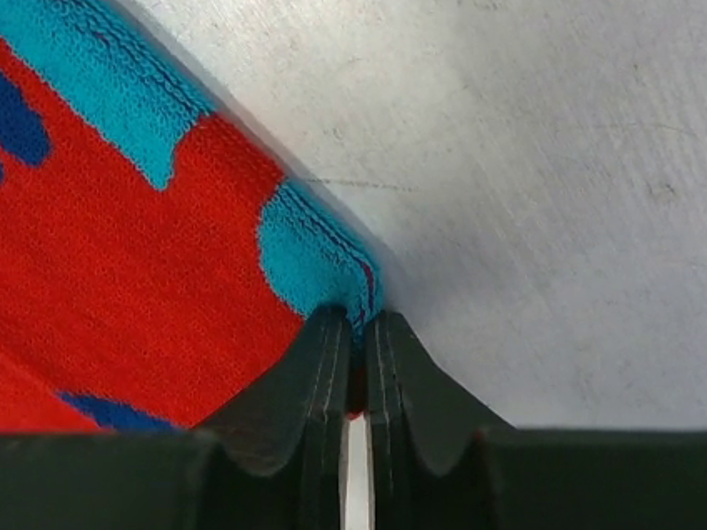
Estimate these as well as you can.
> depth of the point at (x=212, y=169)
13.1 cm
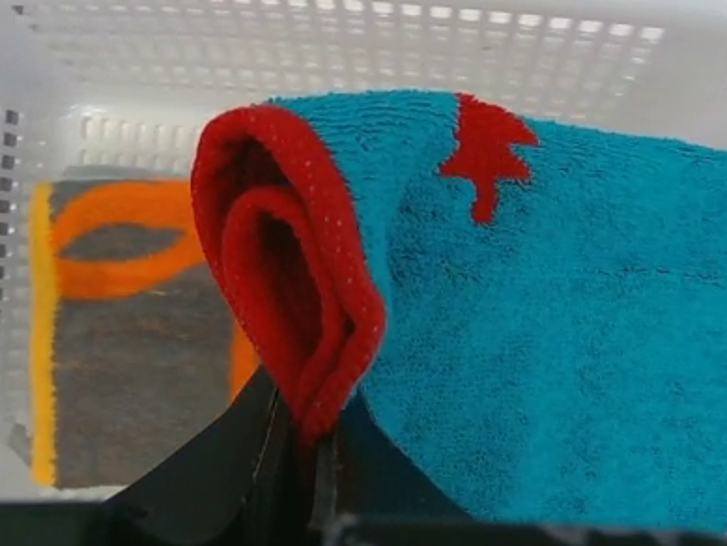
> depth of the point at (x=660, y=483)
17.9 cm
